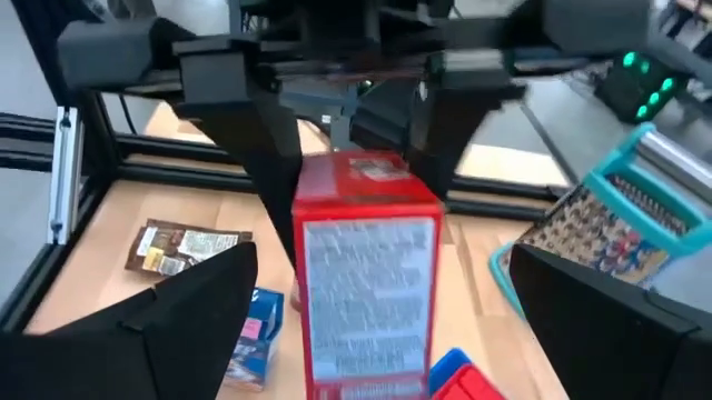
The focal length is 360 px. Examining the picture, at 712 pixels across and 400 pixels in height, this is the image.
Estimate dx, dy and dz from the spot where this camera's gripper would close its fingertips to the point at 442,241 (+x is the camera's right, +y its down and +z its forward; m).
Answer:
(0.116, 0.043, 0.412)

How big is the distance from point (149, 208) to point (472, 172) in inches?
20.01

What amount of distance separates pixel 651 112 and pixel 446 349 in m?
3.572

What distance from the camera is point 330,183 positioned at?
0.387 feet

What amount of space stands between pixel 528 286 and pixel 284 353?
32.9cm

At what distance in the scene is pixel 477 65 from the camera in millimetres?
115

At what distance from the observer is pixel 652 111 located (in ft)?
9.646

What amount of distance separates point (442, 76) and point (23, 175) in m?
0.561

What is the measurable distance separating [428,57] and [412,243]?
0.065 meters

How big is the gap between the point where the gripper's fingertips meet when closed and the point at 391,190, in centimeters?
2.1

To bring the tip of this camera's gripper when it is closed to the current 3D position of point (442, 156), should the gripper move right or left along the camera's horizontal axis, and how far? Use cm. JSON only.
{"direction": "right", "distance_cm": 2.0}

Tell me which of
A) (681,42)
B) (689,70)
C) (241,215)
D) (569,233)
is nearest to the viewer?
(569,233)

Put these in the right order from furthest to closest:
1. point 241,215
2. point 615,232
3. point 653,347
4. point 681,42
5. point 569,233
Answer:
1. point 681,42
2. point 241,215
3. point 569,233
4. point 615,232
5. point 653,347

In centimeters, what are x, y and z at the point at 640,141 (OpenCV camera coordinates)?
(28.0, -5.6, 35.1)

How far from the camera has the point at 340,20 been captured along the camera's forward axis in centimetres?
10.2

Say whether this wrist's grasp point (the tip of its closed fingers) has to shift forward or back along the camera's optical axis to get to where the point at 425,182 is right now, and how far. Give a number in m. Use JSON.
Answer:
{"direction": "forward", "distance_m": 0.020}

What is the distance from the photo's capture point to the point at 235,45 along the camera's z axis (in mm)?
115

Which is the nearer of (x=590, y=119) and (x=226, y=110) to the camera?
(x=226, y=110)

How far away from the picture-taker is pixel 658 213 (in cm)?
35.2

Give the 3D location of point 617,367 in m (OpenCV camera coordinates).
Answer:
(0.051, 0.033, 0.070)

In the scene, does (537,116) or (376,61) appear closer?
(376,61)

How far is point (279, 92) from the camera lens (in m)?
0.145

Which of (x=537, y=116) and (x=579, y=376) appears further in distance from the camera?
(x=537, y=116)

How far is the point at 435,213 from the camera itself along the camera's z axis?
0.103 metres

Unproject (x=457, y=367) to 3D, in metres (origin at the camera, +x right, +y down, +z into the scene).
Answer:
(0.099, 0.161, 0.343)

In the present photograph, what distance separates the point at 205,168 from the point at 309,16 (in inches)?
17.53

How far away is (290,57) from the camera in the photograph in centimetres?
12.4
